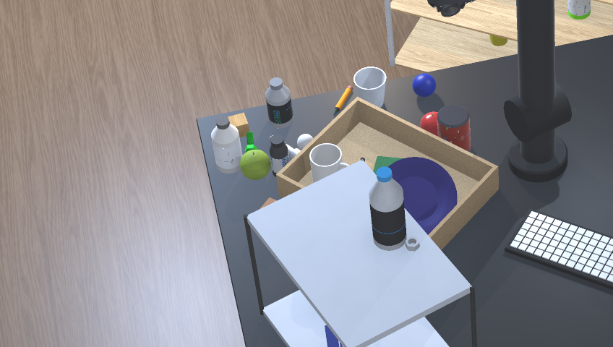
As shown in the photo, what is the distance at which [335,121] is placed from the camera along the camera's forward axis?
438.7cm

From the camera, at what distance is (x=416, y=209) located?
4.251m

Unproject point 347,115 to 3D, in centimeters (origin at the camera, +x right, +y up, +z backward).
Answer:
(9.5, 13.5, -441.8)

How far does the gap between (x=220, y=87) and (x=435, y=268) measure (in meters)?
2.050

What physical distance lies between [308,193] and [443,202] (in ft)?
1.511

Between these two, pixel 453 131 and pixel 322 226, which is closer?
pixel 322 226

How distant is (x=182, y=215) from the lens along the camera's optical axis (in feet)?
17.515

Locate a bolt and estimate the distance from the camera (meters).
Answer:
[250,142], 4.444 meters

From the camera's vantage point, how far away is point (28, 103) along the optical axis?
224.63 inches

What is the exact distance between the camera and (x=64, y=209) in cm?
539.5

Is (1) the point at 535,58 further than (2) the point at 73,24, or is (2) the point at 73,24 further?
(2) the point at 73,24

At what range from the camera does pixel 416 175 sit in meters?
4.274

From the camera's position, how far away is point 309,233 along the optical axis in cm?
383.4

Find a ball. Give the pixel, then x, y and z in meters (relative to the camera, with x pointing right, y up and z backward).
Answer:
[424, 85], at (0.279, 0.207, -4.480)

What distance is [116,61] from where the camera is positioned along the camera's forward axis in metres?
5.799

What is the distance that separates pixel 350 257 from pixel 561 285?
0.560 meters

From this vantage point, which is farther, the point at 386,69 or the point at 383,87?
the point at 386,69

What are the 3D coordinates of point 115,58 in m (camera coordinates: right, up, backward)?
(-0.584, 0.352, -5.808)

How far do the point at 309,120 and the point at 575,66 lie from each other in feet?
2.137
